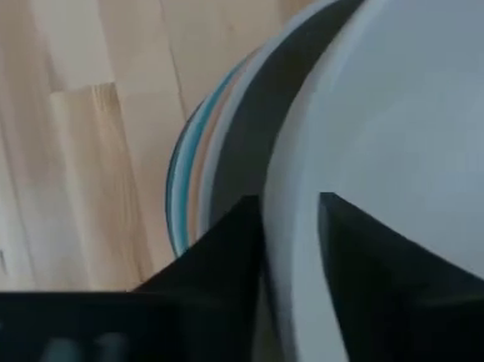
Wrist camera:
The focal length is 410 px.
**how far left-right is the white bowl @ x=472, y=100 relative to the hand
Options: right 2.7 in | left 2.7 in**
right 2.7 in

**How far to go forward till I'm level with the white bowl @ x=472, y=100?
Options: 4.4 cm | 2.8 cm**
4.4 cm

